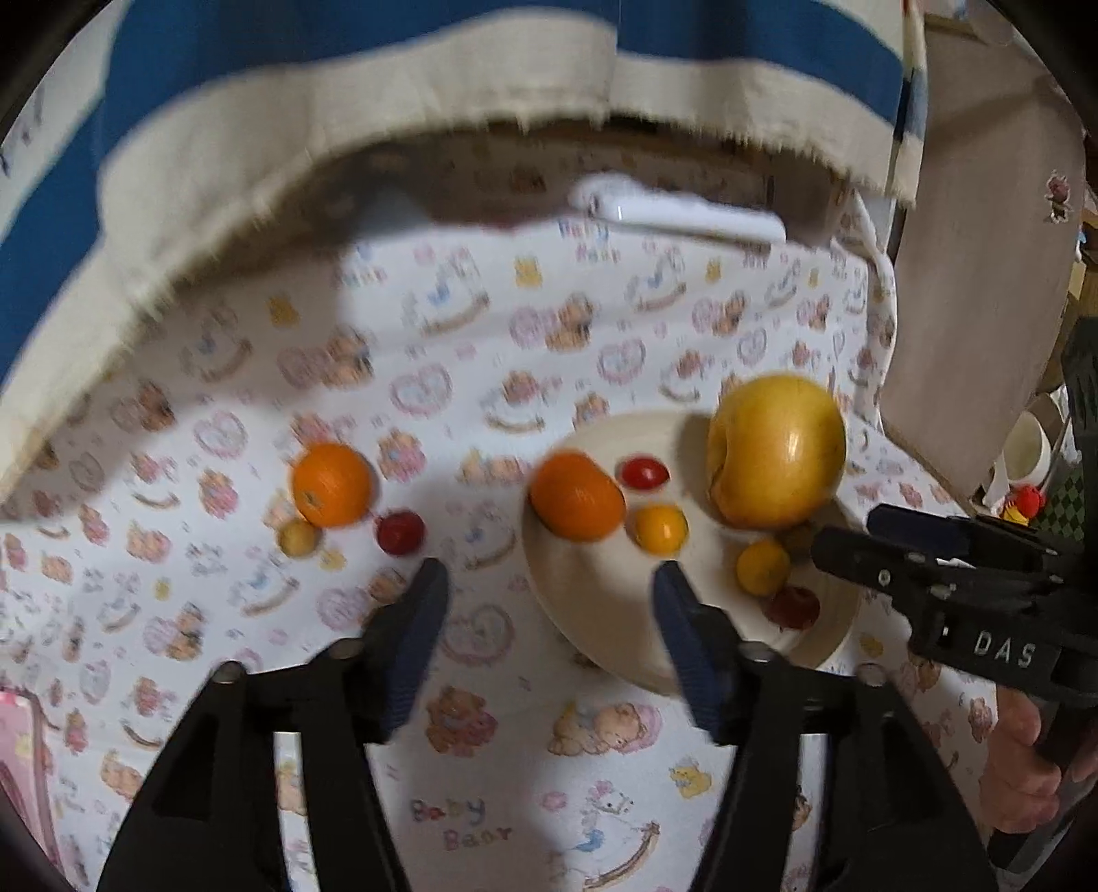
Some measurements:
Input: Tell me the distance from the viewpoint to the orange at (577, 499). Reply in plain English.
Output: The distance between the lens and the orange at (577, 499) is 19.8 centimeters.
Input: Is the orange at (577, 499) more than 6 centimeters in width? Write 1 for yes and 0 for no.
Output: 0
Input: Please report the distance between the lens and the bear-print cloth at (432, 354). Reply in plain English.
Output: The bear-print cloth at (432, 354) is at a depth of 22.6 centimeters.
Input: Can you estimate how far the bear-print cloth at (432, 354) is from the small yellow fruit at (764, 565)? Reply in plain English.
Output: Between the small yellow fruit at (764, 565) and the bear-print cloth at (432, 354), the distance is 20.8 centimeters.
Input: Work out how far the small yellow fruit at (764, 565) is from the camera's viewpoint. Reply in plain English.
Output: Looking through the camera, the small yellow fruit at (764, 565) is about 18.3 centimeters away.
